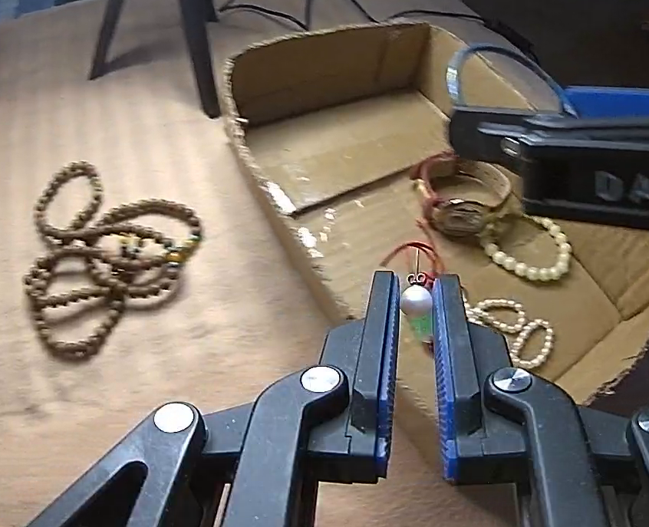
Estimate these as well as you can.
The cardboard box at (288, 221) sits twenty centimetres from the camera.
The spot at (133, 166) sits twenty-nine centimetres from the camera.
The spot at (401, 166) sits thirty centimetres from the camera.
